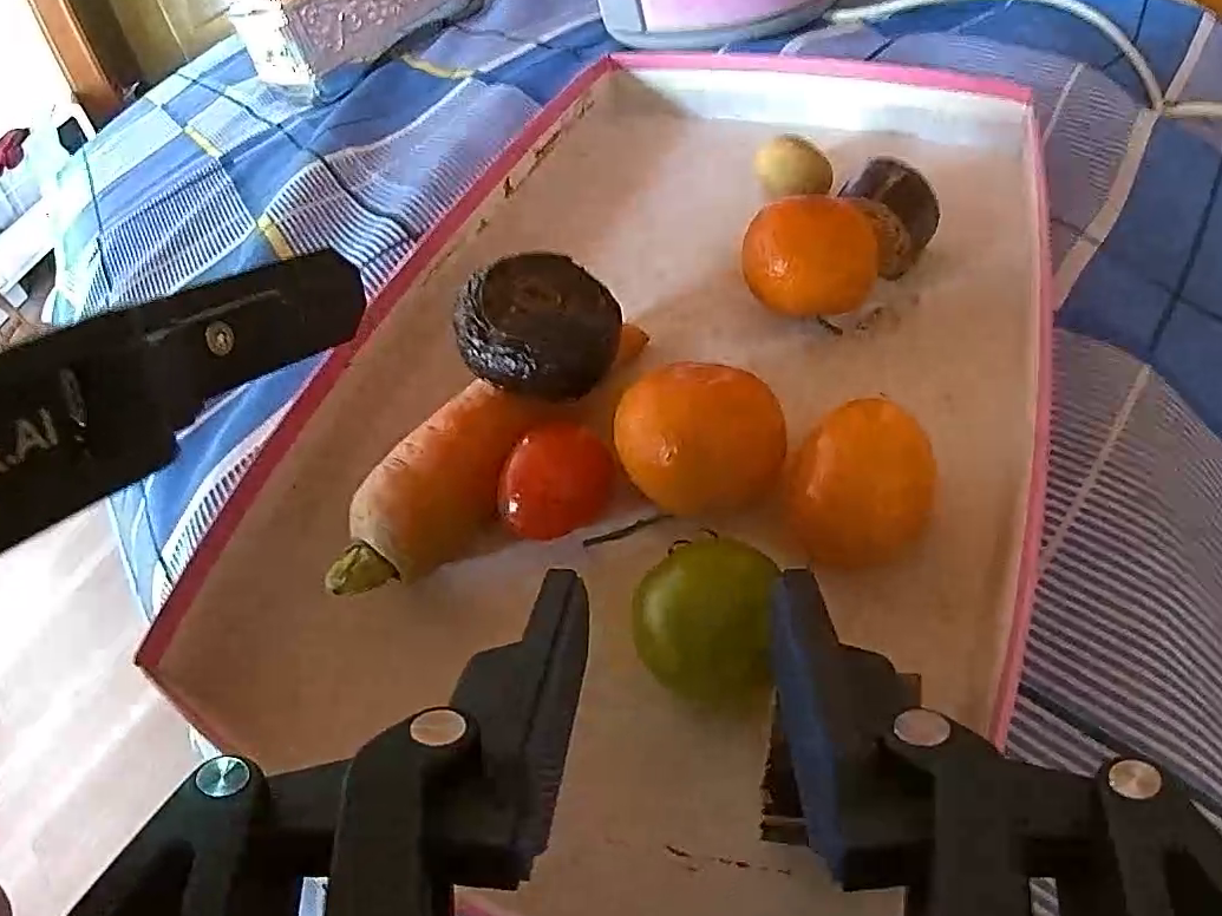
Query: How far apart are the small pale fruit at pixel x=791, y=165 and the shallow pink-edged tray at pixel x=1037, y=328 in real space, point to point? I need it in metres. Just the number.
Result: 0.11
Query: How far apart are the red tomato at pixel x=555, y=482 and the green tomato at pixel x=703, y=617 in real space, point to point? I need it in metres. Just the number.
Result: 0.05
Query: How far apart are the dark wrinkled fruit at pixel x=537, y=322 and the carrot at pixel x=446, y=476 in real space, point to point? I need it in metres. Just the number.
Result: 0.04
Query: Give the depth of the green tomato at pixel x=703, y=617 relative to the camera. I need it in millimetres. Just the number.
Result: 137
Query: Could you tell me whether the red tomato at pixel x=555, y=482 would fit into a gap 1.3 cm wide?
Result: No
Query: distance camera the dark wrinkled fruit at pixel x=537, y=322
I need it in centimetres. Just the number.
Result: 18
